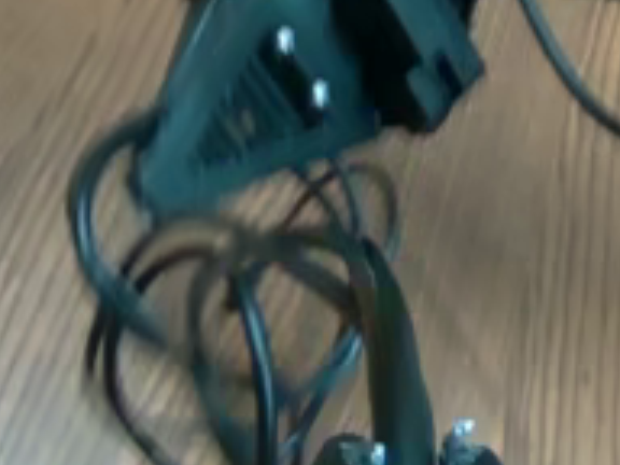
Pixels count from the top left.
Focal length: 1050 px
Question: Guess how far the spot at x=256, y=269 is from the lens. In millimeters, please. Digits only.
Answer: 540

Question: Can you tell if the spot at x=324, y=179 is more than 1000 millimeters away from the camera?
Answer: no

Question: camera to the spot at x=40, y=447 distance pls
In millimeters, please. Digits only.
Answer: 490

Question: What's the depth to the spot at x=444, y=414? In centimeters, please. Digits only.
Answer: 52.3

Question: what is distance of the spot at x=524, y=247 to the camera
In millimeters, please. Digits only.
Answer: 585

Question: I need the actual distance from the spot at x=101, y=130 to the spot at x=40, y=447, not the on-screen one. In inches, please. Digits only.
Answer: 7.1

